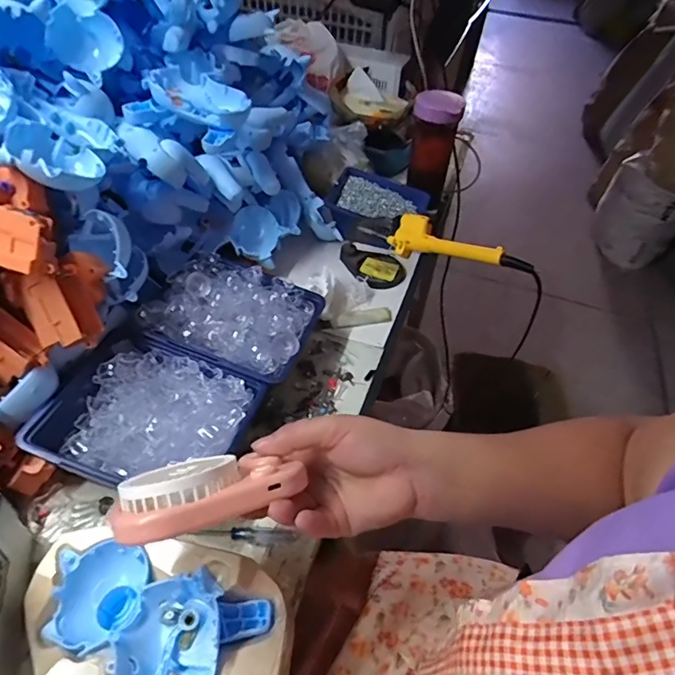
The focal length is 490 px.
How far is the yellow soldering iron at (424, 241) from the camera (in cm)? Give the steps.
Edge pixels: (358, 228), (536, 272)
Physical size across the view ≈ 20.9 cm
Size in pixels = √((536 - 358)² + (272 - 228)²) = 183 px
Depth = focal length × physical size / size in pixels = 490 × 20.9 / 183 = 56.0 cm
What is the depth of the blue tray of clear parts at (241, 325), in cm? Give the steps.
Edge pixels: (167, 282), (301, 346)
Physical size across the view ≈ 15.8 cm
Size in pixels = √((301 - 167)² + (346 - 282)²) = 148 px
Depth = focal length × physical size / size in pixels = 490 × 15.8 / 148 = 52.3 cm
